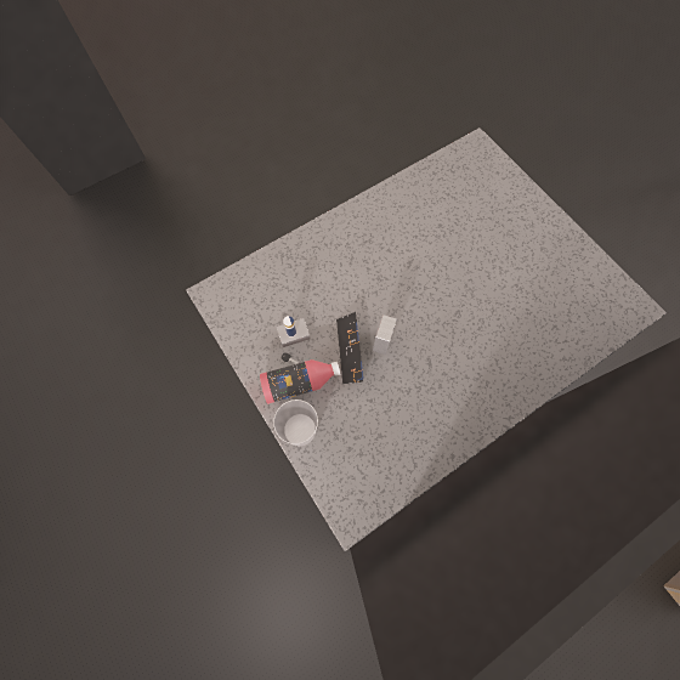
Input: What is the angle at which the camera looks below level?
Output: ~70°
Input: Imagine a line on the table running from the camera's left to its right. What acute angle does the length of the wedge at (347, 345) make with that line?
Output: ~85°
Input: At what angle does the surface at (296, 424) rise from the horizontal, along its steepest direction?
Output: ~1°
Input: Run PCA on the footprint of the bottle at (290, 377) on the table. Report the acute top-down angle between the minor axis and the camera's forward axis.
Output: ~16°
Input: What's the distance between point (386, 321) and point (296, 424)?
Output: ~29.3 centimeters
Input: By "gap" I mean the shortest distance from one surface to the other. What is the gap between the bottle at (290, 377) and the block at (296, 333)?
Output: ~5.9 centimeters
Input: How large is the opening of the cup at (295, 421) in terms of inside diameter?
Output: ~8.3 centimeters
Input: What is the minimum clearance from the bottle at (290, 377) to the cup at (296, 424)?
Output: ~3.1 centimeters
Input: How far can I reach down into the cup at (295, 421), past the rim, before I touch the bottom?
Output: ~9.8 centimeters
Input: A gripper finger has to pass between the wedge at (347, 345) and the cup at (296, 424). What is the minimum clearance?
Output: ~10.4 centimeters
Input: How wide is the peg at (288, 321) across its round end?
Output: ~2.2 centimeters
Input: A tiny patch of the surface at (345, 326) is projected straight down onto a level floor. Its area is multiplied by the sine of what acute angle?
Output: ~51°
